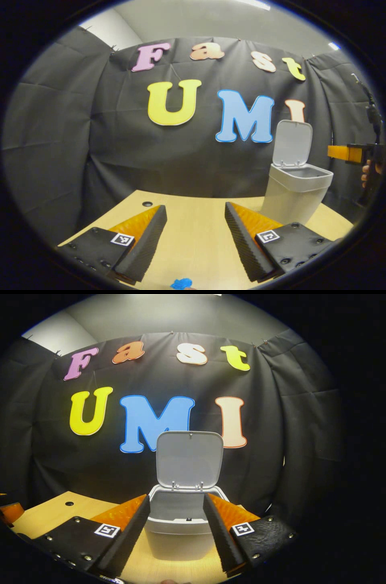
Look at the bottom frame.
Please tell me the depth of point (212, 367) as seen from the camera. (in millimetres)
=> 619mm
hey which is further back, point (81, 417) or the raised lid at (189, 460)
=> point (81, 417)
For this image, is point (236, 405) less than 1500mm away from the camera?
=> yep
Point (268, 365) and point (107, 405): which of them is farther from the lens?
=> point (268, 365)
